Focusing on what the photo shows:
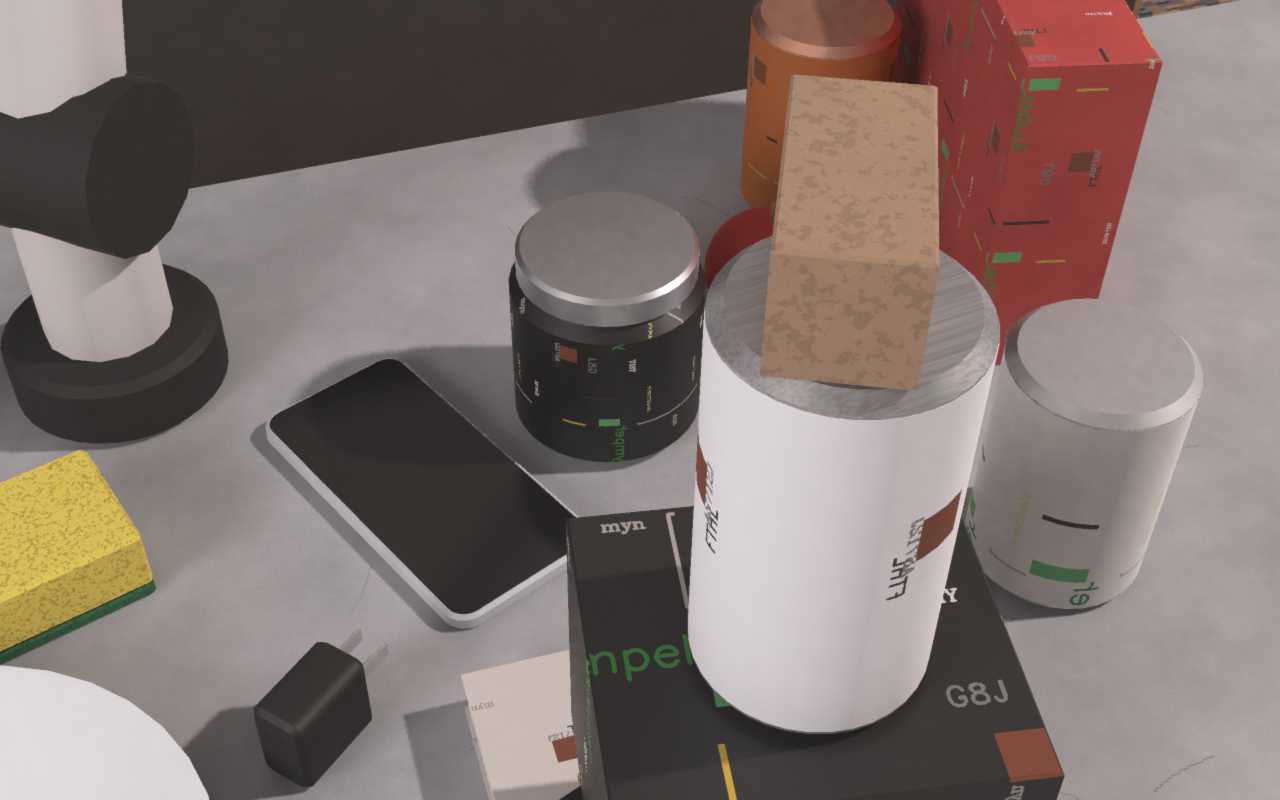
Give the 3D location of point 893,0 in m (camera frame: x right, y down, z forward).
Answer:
(0.210, -0.332, 1.313)

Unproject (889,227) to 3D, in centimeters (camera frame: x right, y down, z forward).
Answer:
(5.0, -3.4, 31.6)

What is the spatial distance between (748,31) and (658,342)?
2.259 feet

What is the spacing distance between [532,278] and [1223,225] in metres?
0.41

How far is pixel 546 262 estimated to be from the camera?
65.9 cm

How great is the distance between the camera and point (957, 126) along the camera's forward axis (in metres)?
0.75

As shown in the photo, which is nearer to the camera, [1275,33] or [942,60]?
[942,60]

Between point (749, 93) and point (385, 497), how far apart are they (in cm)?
28.7

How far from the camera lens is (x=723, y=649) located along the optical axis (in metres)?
0.40

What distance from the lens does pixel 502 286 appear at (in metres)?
0.80

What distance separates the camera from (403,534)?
0.66 meters

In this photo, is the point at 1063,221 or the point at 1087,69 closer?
the point at 1087,69

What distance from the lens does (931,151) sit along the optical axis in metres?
0.34

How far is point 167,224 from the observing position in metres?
0.67

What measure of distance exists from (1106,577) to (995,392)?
89 millimetres

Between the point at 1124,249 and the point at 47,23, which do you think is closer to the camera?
the point at 47,23

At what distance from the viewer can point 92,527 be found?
24.75 inches

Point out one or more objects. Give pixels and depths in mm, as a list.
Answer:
- can [828, 510]: 352 mm
